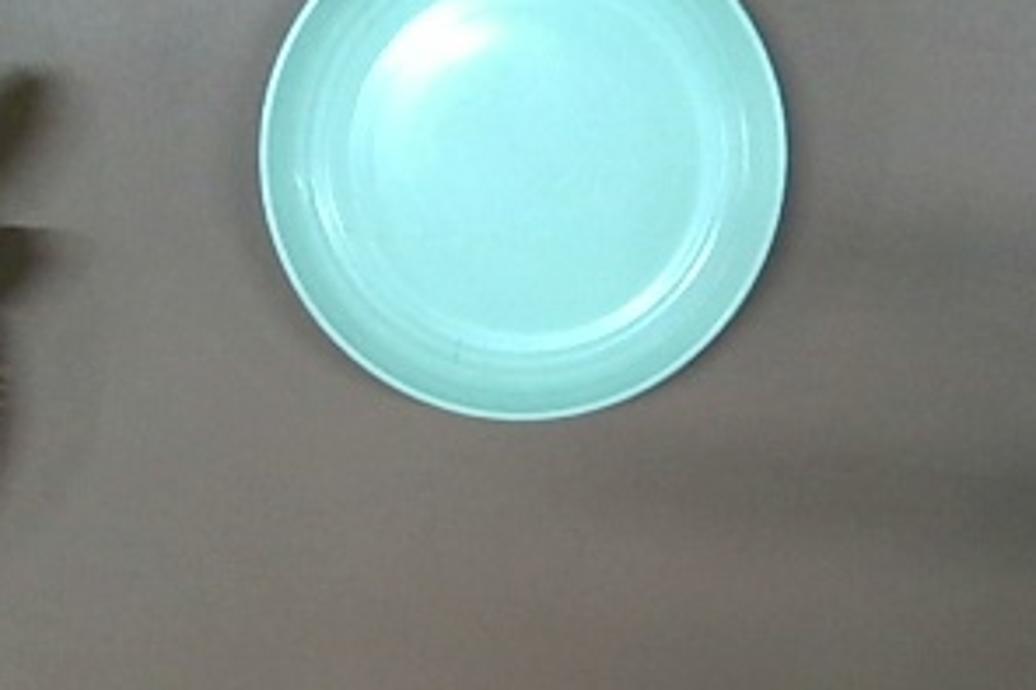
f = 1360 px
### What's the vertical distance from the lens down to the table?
It's 54.0 cm up.

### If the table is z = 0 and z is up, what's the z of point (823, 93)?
Its height is 0.0 cm.

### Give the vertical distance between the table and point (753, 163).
Its height is 1.7 cm.

